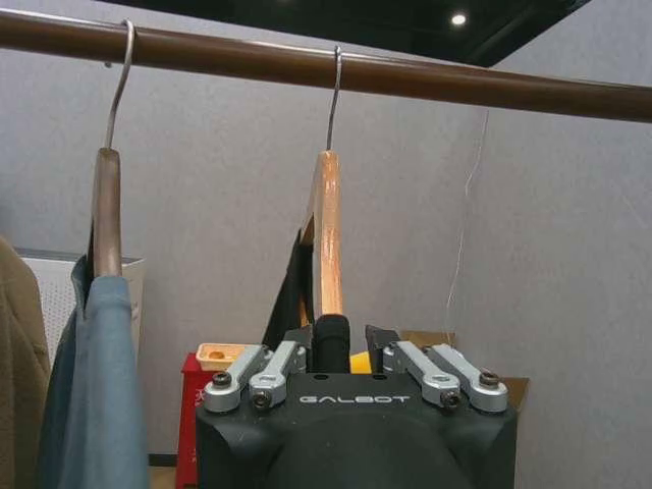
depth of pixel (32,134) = 109.0 cm.
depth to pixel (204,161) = 115.7 cm.
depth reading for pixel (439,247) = 128.7 cm.
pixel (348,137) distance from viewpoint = 121.3 cm.
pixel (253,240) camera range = 118.9 cm.
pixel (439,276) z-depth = 129.5 cm.
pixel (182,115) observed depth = 113.7 cm.
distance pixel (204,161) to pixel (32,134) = 46.5 cm.
